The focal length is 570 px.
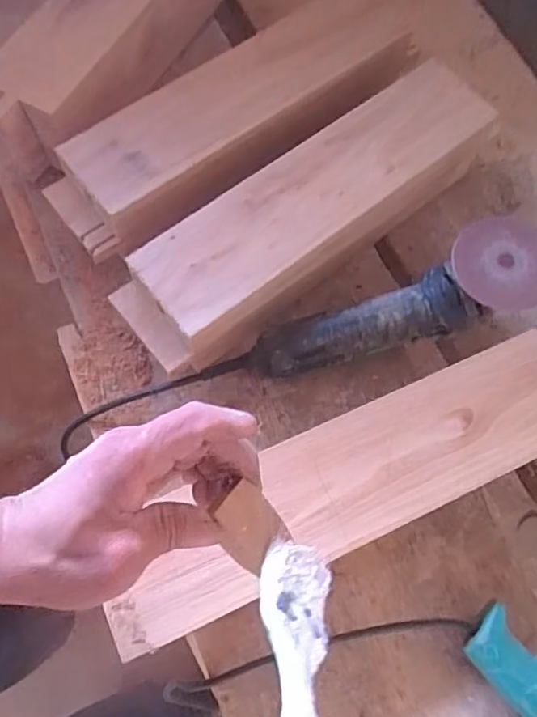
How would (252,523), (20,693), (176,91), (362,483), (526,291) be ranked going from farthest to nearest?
1. (20,693)
2. (176,91)
3. (526,291)
4. (362,483)
5. (252,523)

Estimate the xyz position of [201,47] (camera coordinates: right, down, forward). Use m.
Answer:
(-0.089, -0.414, 0.762)

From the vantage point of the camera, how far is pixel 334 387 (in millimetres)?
598

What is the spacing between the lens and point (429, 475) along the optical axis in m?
0.46

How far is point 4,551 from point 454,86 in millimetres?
600

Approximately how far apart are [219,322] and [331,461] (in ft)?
0.54

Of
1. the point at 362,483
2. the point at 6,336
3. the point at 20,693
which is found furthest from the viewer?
the point at 6,336

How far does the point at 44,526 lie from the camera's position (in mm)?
272

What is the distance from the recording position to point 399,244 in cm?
65.7

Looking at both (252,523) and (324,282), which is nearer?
(252,523)

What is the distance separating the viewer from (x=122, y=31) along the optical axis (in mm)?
640

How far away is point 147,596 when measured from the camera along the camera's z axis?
16.70 inches

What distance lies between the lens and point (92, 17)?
656 millimetres

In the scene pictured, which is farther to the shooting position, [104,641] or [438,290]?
[104,641]

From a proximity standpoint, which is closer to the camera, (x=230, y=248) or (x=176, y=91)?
(x=230, y=248)

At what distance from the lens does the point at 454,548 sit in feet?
1.77

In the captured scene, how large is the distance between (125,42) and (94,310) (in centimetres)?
30.9

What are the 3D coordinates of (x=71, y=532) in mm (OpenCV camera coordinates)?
(-91, 81, 265)

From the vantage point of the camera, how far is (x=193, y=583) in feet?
1.40

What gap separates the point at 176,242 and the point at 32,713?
2.953 feet

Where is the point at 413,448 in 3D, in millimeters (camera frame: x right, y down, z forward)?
(119, 74, 471)

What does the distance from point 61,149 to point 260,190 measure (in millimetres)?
205

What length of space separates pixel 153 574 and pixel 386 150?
0.45 m
